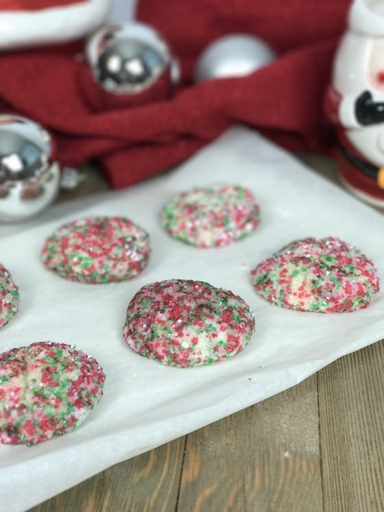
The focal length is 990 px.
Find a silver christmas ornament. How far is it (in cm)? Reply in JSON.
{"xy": [130, 58], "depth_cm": 54.2}
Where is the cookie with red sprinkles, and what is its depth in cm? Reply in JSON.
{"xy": [187, 323], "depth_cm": 41.7}
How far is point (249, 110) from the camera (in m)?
0.56
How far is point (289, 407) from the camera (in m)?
0.41
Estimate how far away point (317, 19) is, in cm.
59.5
